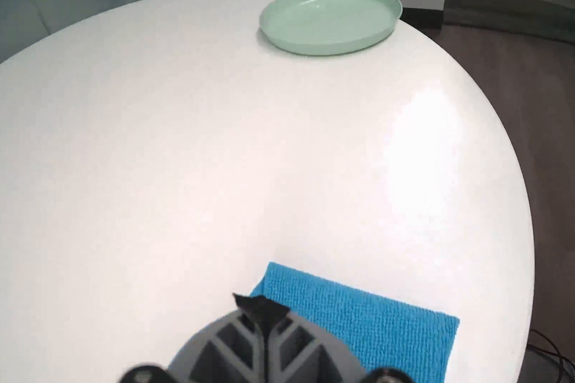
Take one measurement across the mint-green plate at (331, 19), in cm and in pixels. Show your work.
Real size ≈ 18.2 cm
Edge pixels: (260, 26), (401, 12)
Size in pixels = sqrt((401 - 260)^2 + (26 - 12)^2) = 142 px
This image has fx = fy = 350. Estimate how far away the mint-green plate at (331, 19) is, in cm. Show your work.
Depth = focal length * real size / size in pixels = 350 * 18.2 / 142 = 44.9 cm
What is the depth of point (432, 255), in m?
0.231
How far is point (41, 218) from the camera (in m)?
0.315
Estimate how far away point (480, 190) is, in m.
0.254
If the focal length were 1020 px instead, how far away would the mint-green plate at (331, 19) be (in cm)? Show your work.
Depth = focal length * real size / size in pixels = 1020 * 18.2 / 142 = 130.7 cm
